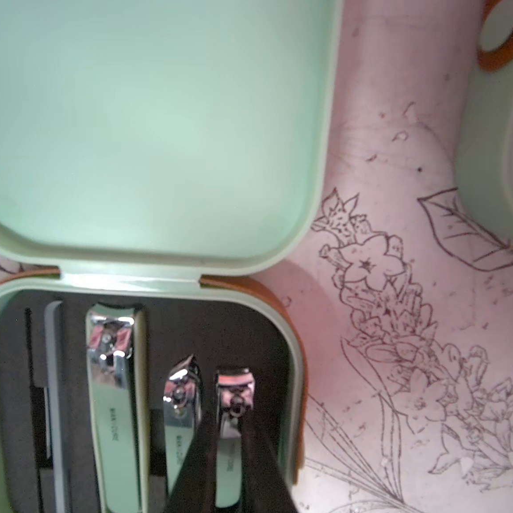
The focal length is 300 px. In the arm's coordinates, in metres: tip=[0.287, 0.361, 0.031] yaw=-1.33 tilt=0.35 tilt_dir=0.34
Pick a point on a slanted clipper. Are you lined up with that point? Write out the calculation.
Slanted clipper: at (178, 404)
Where the gripper would land: (230, 417)
Gap right in the image ≈ -0.017 m
Gap up in the image ≈ 0.005 m
Image right, in the arm's axes = (cos(yaw), sin(yaw)) = (cos(-1.33), sin(-1.33)) = (0.238, -0.971)
Image up, in the arm's axes = (-sin(yaw), cos(yaw)) = (0.971, 0.238)
Move = gap right · image right + gap up · image up = -0.017 · (0.238, -0.971) + 0.005 · (0.971, 0.238) = (0.001, 0.018) m
Goal = tip + move = (0.287, 0.361) + (0.001, 0.018) = (0.288, 0.379) m
Distance to move = √(0.001² + 0.018²) = 0.018 m
Lined up (within 0.02 m)? 0.018 < 0.02, so yes
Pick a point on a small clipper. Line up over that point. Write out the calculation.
Small clipper: at (235, 385)
Where the gripper would land: (230, 417)
Gap right in the image ≈ 0.002 m
Gap up in the image ≈ 0.011 m
Image right, in the arm's axes = (cos(yaw), sin(yaw)) = (cos(-1.33), sin(-1.33)) = (0.238, -0.971)
Image up, in the arm's axes = (-sin(yaw), cos(yaw)) = (0.971, 0.238)
Move = gap right · image right + gap up · image up = 0.002 · (0.238, -0.971) + 0.011 · (0.971, 0.238) = (0.011, 0.001) m
Goal = tip + move = (0.287, 0.361) + (0.011, 0.001) = (0.298, 0.362) m
Distance to move = √(0.011² + 0.001²) = 0.011 m
Lined up before the move (within 0.02 m)? 0.011 < 0.02, so yes
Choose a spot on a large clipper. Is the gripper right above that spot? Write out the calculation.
Large clipper: at (115, 413)
Where the gripper would land: (230, 417)
Gap right in the image ≈ -0.038 m
Gap up in the image ≈ 0.003 m
Image right, in the arm's axes = (cos(yaw), sin(yaw)) = (cos(-1.33), sin(-1.33)) = (0.238, -0.971)
Image up, in the arm's axes = (-sin(yaw), cos(yaw)) = (0.971, 0.238)
Move = gap right · image right + gap up · image up = -0.038 · (0.238, -0.971) + 0.003 · (0.971, 0.238) = (-0.006, 0.038) m
Goal = tip + move = (0.287, 0.361) + (-0.006, 0.038) = (0.281, 0.399) m
Distance to move = √((-0.006)² + 0.038²) = 0.038 m
Lined up (within 0.02 m)? 0.038 ≥ 0.02, so no
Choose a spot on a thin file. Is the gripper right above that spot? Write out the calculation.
Thin file: at (56, 390)
Where the gripper would land: (230, 417)
Gap right in the image ≈ -0.060 m
Gap up in the image ≈ 0.008 m
Image right, in the arm's axes = (cos(yaw), sin(yaw)) = (cos(-1.33), sin(-1.33)) = (0.238, -0.971)
Image up, in the arm's axes = (-sin(yaw), cos(yaw)) = (0.971, 0.238)
Move = gap right · image right + gap up · image up = -0.060 · (0.238, -0.971) + 0.008 · (0.971, 0.238) = (-0.007, 0.060) m
Goal = tip + move = (0.287, 0.361) + (-0.007, 0.060) = (0.280, 0.421) m
Distance to move = √((-0.007)² + 0.060²) = 0.060 m
Lined up (within 0.02 m)? 0.060 ≥ 0.02, so no
